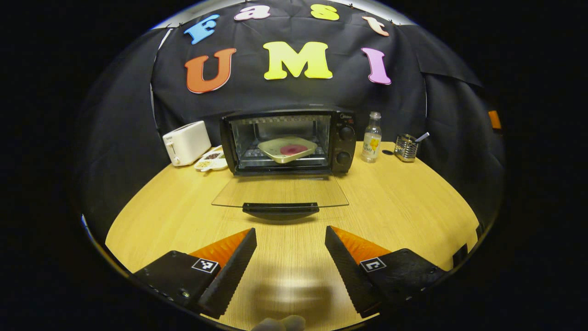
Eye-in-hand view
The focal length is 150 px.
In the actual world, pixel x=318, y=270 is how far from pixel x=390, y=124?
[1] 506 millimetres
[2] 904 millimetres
2
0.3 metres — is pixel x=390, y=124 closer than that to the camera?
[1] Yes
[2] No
2
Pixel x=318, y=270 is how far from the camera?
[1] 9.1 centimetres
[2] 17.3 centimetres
2
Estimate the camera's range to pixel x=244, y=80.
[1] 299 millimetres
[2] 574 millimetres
2
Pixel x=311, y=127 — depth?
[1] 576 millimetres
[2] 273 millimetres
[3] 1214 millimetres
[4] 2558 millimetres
1
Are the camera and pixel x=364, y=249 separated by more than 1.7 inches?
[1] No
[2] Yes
2
